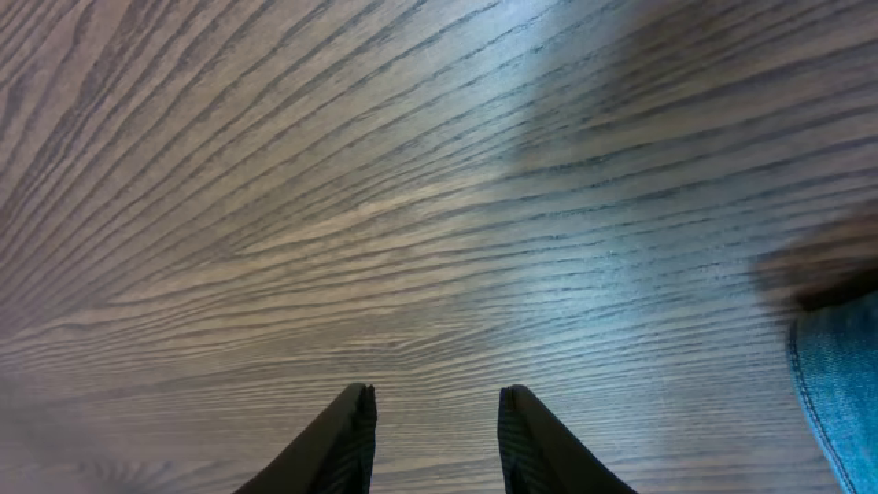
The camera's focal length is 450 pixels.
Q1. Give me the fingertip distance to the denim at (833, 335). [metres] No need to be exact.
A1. 0.12 m

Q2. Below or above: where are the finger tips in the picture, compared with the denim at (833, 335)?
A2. below

